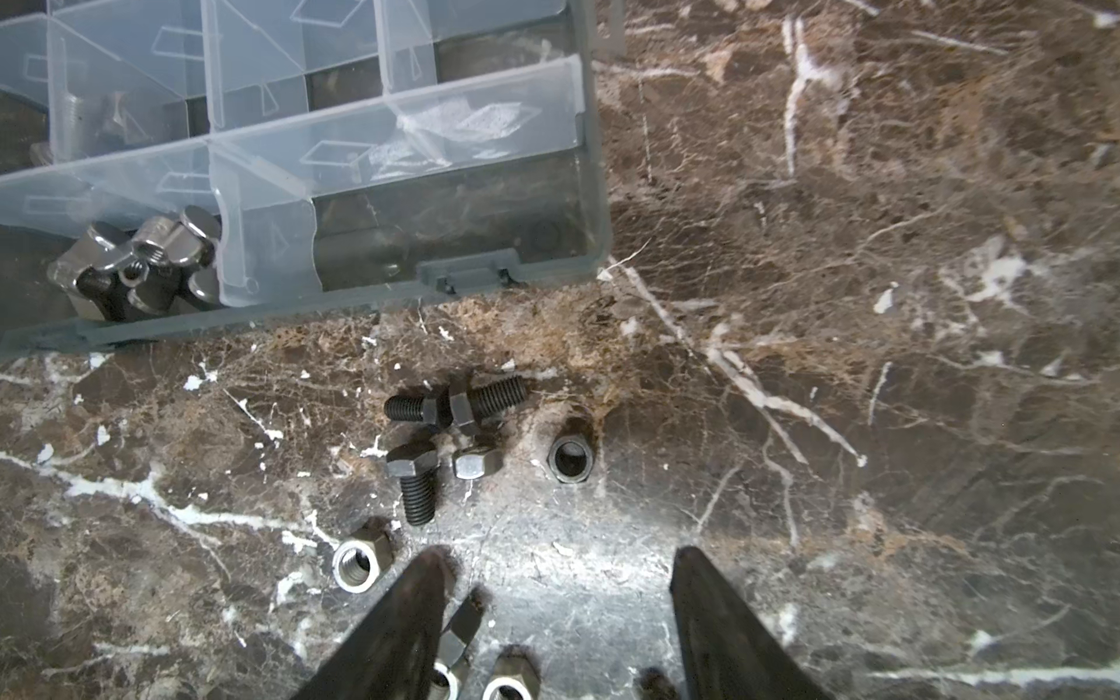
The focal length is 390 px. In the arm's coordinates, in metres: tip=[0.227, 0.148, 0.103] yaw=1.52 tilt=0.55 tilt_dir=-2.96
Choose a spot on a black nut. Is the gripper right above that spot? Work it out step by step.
Black nut: pixel (570, 459)
Spot straight below the gripper: (585, 481)
Error right in the image ~ -0.007 m
Error up in the image ~ 0.007 m
Image right, in the arm's axes = (cos(yaw), sin(yaw)) = (cos(1.52), sin(1.52)) = (0.051, 0.999)
Image up, in the arm's axes = (-sin(yaw), cos(yaw)) = (-0.999, 0.051)
Move = error right * image right + error up * image up = -0.007 * (0.051, 0.999) + 0.007 * (-0.999, 0.051) = (-0.007, -0.007) m
New position = tip + move = (0.227, 0.148) + (-0.007, -0.007) = (0.220, 0.141) m
Distance to move = sqrt((-0.007)**2 + (-0.007)**2) = 0.010 m
Lined up (within 0.02 m)? 0.010 < 0.02, so yes
